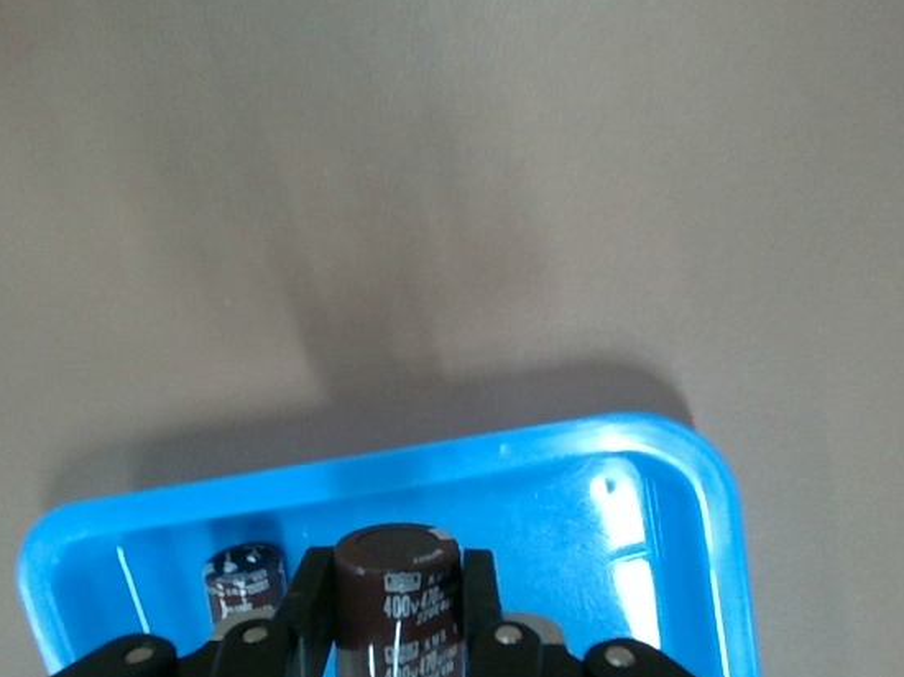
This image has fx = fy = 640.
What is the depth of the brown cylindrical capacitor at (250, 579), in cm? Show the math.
Physical span ≈ 2.9 cm
Opposite edges: (205, 588), (285, 573)
Apparent span = √((285 − 205)² + (588 − 573)²) = 81 px
Distance from the camera = focal length × physical span ÷ apparent span = 640 × 2.9 ÷ 81 = 22.9 cm
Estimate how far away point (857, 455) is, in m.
0.229
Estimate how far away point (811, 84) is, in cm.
20.3
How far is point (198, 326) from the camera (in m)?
0.242
